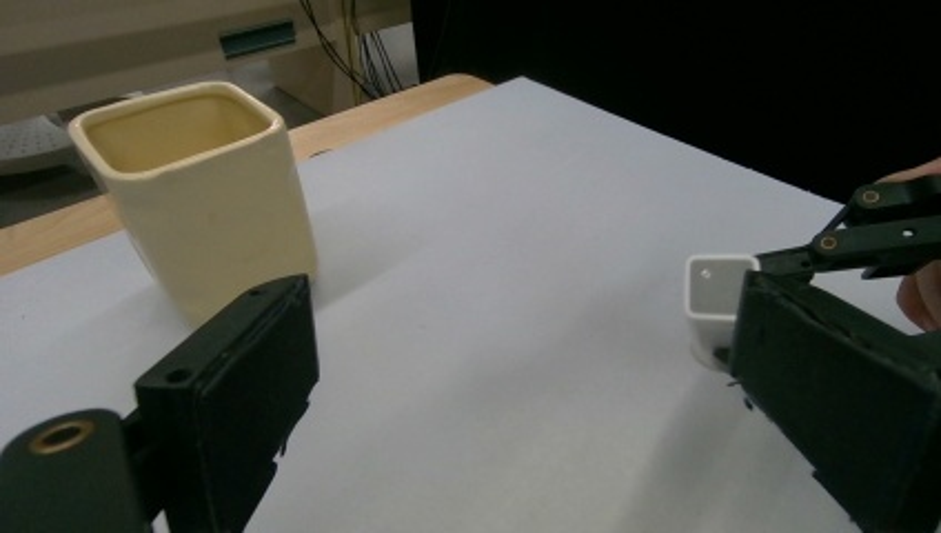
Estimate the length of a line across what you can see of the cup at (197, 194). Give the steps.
True size ≈ 8.0 cm
Edges: (125, 225), (290, 155)
Size in pixels = √((290 − 125)² + (225 − 155)²) = 179 px
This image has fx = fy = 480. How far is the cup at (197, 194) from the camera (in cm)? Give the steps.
Depth = focal length × true size / size in pixels = 480 × 8.0 / 179 = 21.5 cm
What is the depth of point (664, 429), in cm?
24.2
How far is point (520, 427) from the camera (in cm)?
24.0
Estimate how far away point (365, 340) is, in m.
0.28
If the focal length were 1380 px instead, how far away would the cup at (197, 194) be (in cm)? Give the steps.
Depth = focal length × true size / size in pixels = 1380 × 8.0 / 179 = 61.7 cm
